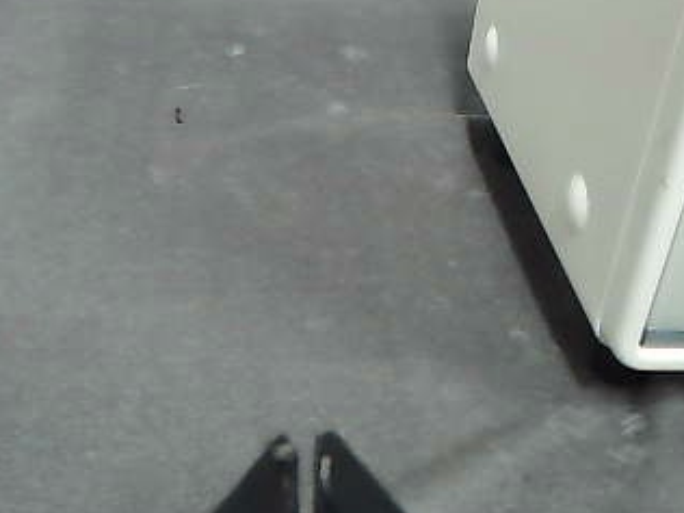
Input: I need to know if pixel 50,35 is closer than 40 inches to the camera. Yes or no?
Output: Yes
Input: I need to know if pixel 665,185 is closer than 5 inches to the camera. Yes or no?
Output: No
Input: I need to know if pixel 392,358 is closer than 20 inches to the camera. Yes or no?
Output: Yes
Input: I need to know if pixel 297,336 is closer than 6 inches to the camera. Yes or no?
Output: No
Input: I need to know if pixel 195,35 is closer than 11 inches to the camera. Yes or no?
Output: No
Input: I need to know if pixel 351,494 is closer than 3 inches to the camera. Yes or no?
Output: No
